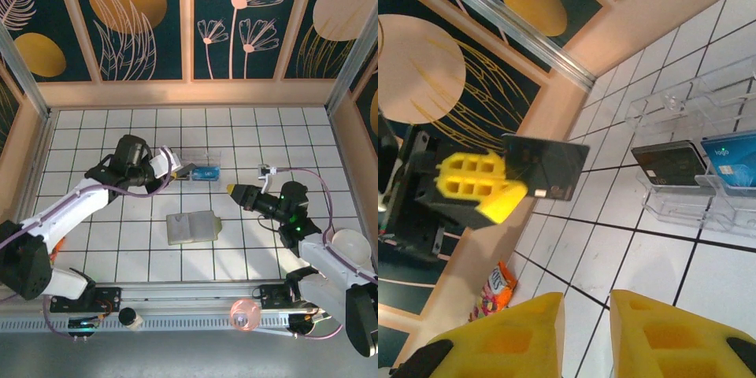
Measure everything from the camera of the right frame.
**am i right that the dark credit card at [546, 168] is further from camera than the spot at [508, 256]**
No.

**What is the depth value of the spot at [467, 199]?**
Depth: 22.8 cm.

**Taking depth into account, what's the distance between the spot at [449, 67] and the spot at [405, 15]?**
About 14.1 cm apart.

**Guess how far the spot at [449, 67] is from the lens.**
The camera is 76.9 cm from the spot at [449, 67].

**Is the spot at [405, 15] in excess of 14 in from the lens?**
Yes.

